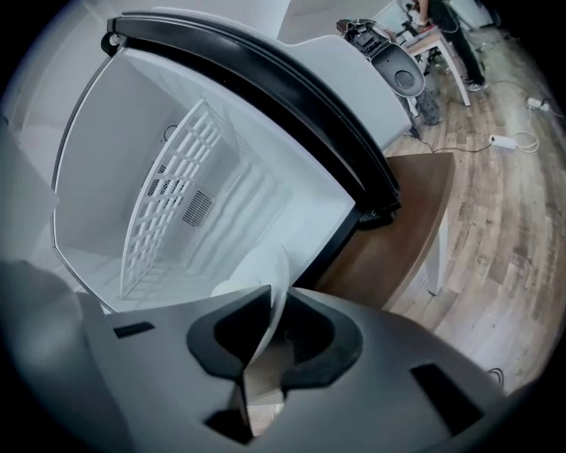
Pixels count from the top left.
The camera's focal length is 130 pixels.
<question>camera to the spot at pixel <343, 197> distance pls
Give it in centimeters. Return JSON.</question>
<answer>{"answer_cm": 15.2}</answer>
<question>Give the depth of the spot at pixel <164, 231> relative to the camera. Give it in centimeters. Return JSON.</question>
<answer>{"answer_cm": 23.1}</answer>
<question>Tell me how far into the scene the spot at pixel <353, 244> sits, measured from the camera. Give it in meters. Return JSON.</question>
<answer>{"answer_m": 0.180}</answer>
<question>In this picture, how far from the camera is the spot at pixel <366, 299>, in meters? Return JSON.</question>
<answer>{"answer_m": 0.123}</answer>
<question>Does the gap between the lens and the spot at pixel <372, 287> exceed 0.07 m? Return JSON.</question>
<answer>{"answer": true}</answer>
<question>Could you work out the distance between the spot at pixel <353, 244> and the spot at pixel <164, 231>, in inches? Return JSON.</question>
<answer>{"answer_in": 14.2}</answer>
